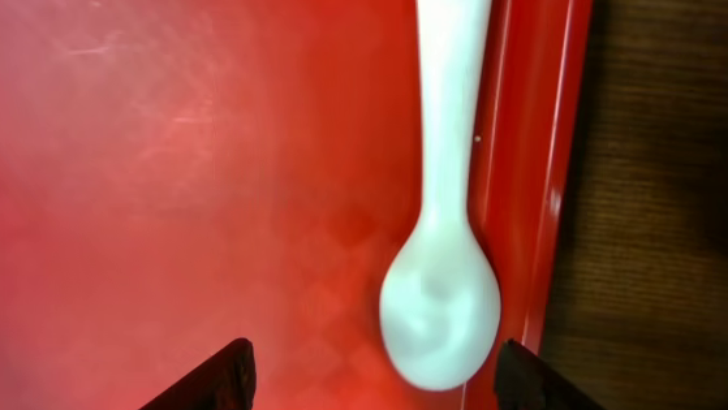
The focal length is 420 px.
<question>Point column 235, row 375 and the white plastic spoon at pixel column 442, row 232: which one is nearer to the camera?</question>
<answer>point column 235, row 375</answer>
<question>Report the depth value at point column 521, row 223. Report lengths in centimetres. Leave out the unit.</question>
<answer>11.9</answer>
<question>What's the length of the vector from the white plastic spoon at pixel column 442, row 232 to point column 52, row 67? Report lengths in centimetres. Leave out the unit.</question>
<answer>12.5</answer>
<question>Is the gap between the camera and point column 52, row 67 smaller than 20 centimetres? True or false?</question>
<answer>True.</answer>
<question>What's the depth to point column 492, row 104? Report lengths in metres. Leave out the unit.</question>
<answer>0.115</answer>
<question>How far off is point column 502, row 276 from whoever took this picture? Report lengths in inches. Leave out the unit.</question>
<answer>4.9</answer>
